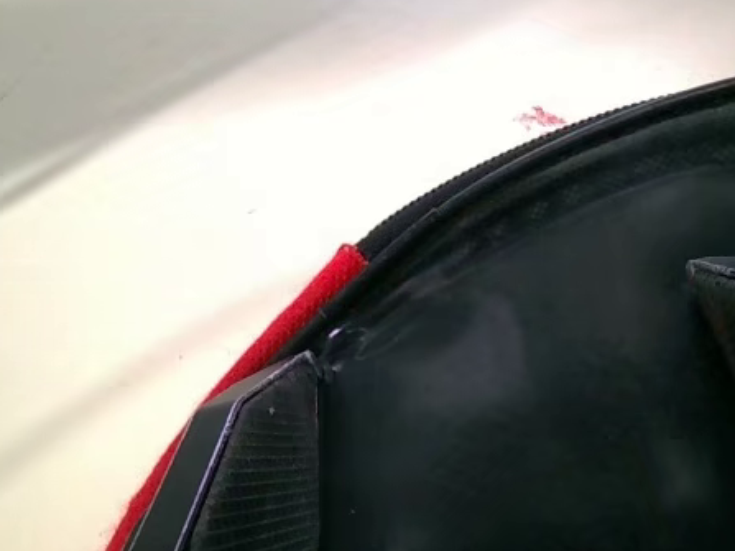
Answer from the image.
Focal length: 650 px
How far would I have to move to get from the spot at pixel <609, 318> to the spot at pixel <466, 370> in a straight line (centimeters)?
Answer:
Around 2.3 cm.
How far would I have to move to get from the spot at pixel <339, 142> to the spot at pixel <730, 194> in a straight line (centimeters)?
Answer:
Around 8.0 cm.
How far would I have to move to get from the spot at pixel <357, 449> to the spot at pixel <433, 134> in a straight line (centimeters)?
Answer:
Around 7.8 cm.
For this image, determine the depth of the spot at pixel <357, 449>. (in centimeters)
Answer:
Its depth is about 9.2 cm.
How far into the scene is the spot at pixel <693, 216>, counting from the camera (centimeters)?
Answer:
The camera is 10.0 cm from the spot at pixel <693, 216>.
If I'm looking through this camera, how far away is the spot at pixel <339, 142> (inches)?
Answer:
The depth is 5.7 in.
